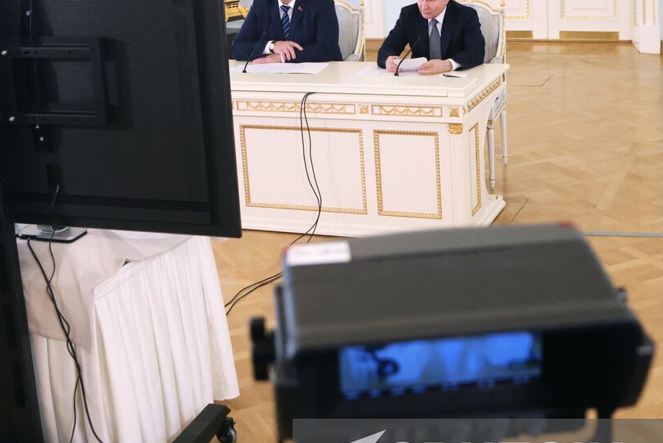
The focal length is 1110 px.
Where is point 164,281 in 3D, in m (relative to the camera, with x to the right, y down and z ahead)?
(-0.56, 0.20, 3.65)

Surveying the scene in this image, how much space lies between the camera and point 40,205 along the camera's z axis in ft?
10.5

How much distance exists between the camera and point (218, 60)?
2850 millimetres

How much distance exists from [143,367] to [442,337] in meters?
2.48

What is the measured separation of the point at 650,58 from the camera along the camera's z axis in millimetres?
9624

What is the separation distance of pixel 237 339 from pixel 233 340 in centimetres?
2

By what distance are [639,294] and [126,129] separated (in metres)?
2.75

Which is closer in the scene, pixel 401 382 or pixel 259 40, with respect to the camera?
pixel 401 382

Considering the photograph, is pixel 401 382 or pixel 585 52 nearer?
pixel 401 382

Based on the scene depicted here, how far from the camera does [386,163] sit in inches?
221

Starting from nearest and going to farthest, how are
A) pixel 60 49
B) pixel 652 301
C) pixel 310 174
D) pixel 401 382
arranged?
1. pixel 401 382
2. pixel 60 49
3. pixel 652 301
4. pixel 310 174

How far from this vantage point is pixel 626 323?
1231 millimetres

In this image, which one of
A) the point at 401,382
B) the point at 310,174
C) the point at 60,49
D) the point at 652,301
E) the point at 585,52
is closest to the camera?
the point at 401,382

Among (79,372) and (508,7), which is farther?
(508,7)

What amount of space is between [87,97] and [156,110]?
226 mm

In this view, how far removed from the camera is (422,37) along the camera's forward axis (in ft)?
20.3

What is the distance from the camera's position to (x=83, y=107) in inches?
120

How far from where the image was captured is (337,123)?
5640 millimetres

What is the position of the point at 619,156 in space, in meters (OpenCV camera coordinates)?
(1.77, -0.40, 6.95)

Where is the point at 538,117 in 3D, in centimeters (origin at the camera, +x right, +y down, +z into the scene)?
(148, -75, 804)

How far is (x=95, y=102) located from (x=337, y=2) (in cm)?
396

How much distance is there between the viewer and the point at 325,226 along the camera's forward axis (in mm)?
5897

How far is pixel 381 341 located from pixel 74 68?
2.05m
